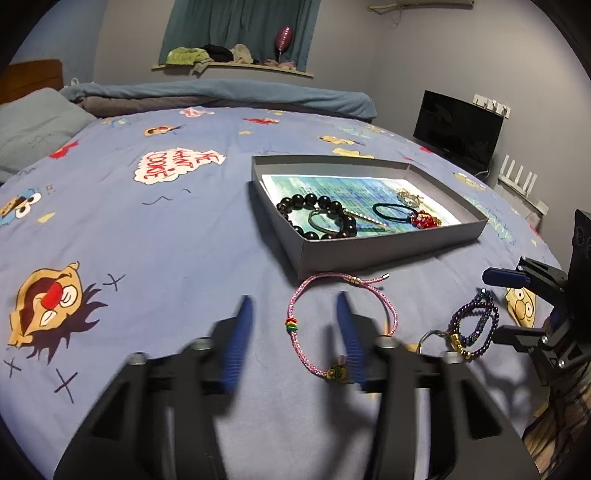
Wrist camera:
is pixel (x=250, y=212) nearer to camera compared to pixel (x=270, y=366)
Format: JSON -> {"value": false}
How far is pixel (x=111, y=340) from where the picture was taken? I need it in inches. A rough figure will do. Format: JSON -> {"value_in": 4}
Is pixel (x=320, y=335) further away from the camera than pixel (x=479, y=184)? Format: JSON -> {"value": false}
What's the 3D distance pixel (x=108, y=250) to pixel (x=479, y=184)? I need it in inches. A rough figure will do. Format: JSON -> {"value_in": 38}
